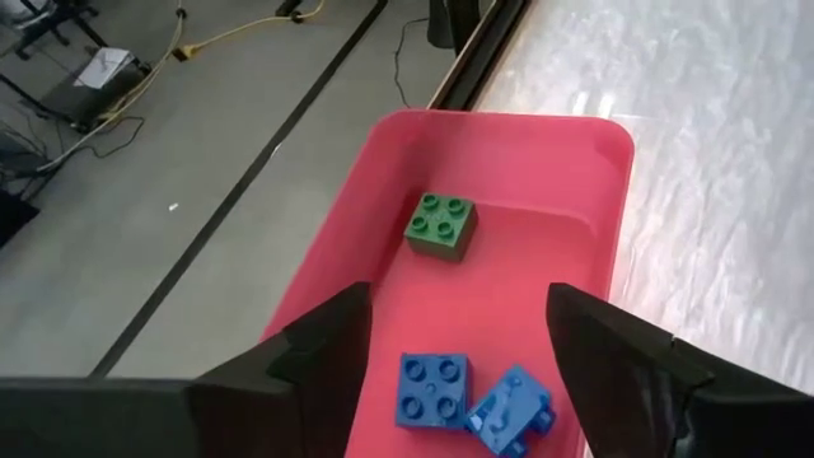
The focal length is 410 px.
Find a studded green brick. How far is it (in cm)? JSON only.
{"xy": [439, 230], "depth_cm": 23.3}
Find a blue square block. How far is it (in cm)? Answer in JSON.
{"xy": [434, 374], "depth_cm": 19.1}
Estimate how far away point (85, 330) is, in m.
1.463
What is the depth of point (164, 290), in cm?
145.5
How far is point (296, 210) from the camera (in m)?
1.489
